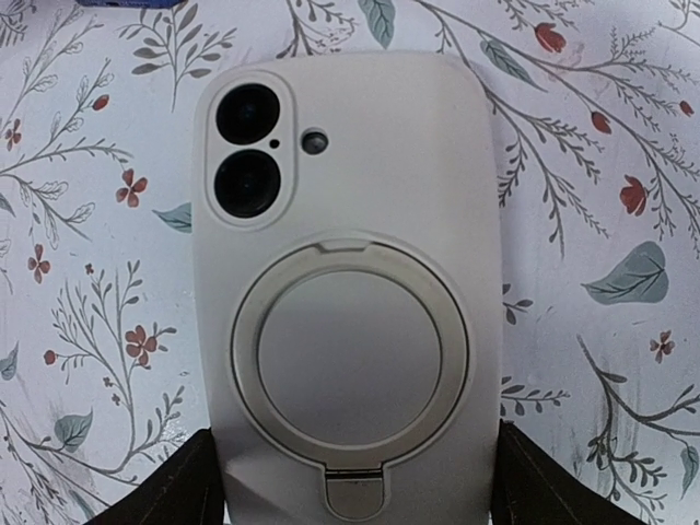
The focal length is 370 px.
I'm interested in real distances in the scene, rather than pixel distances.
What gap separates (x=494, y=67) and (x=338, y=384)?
0.096 m

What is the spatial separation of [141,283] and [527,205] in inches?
4.54

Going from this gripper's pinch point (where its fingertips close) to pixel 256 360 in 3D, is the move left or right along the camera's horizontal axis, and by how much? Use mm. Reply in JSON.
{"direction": "left", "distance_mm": 24}

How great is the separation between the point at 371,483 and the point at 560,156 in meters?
0.102

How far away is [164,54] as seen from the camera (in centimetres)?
10.2

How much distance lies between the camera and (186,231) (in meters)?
0.101

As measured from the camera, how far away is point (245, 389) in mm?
84

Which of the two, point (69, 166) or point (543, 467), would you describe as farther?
point (69, 166)

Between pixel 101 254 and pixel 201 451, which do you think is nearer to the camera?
pixel 201 451

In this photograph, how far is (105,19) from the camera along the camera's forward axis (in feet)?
0.342

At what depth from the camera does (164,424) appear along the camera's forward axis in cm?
10.3

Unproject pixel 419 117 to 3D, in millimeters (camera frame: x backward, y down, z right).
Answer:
(-83, -34, 16)

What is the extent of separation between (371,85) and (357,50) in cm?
2.2

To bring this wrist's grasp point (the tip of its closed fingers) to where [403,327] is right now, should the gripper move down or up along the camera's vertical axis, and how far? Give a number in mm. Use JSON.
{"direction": "up", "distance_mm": 37}

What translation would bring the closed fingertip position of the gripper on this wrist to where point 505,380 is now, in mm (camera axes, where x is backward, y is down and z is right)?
(-1, -19, 41)

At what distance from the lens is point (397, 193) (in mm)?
83

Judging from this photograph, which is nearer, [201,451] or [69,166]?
[201,451]

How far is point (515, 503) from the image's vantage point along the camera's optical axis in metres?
0.077

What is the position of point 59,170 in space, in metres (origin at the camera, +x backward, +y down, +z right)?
(-0.106, -0.034, -0.108)

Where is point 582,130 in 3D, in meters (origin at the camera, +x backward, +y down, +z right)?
(-0.091, -0.039, 0.068)

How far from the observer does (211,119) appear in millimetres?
86

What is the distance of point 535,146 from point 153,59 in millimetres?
125

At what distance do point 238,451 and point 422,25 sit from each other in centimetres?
12.9

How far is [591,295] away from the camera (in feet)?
0.301

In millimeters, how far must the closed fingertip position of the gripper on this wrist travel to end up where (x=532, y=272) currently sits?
68
